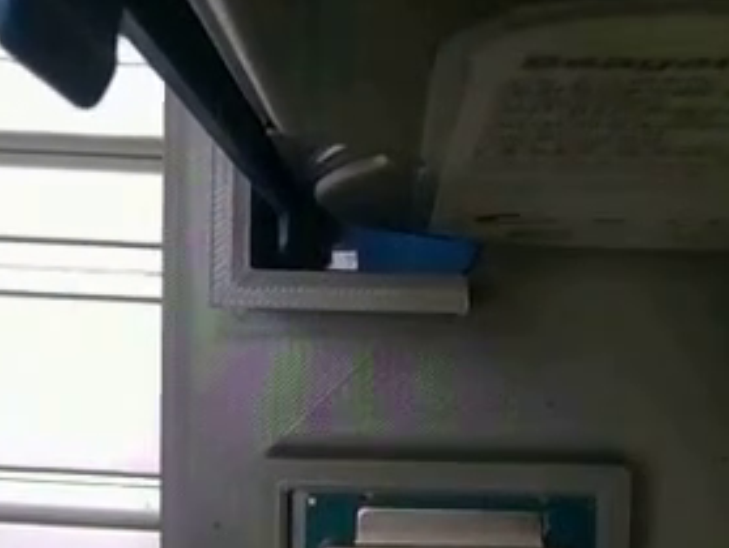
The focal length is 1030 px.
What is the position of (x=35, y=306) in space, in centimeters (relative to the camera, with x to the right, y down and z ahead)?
(-5.7, 0.6, 17.7)

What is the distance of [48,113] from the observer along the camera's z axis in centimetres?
17.8

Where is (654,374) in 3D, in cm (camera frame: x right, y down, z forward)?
(4.7, 1.7, 16.7)

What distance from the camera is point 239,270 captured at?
0.427 ft

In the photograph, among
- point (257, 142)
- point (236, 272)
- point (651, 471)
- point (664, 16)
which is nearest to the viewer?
point (664, 16)

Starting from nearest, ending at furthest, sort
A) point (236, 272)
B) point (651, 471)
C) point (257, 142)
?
point (257, 142) → point (236, 272) → point (651, 471)

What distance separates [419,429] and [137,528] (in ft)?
0.172

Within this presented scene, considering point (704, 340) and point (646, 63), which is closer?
point (646, 63)

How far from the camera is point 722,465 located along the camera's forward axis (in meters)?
0.166

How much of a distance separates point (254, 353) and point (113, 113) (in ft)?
0.157

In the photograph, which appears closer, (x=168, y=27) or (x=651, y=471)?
(x=168, y=27)

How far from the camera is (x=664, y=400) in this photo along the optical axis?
0.546 feet

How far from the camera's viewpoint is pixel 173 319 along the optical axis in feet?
0.559

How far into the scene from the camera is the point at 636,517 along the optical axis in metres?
0.166

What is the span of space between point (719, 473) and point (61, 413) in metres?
0.111

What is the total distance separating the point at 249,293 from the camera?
13.0cm

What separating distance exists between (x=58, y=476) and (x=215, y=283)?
6.6 cm

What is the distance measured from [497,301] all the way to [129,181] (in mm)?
65

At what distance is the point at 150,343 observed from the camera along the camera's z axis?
0.576ft

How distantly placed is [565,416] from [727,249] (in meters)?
0.036

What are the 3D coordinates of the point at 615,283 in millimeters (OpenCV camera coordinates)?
(41, 2, 167)

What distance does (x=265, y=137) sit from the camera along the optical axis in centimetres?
9.3
